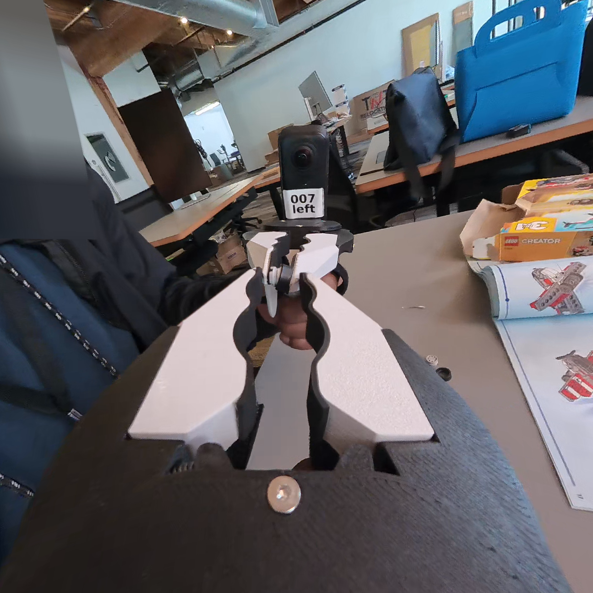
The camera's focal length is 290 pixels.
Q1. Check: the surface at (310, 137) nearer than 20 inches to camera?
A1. Yes

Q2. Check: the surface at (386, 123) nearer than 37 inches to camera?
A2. No

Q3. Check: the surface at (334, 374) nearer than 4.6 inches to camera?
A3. Yes

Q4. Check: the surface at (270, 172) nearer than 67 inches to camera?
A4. No

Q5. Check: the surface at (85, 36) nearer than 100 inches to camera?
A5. No

